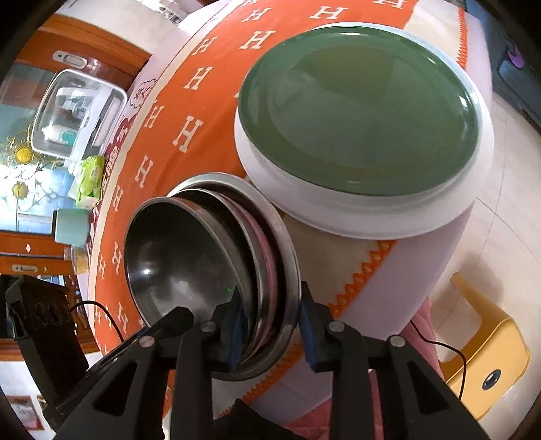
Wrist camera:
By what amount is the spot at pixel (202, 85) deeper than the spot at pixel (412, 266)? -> 11.6 centimeters
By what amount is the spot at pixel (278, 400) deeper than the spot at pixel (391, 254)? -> 2.8 centimeters
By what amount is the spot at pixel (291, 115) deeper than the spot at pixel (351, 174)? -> 2.0 centimeters
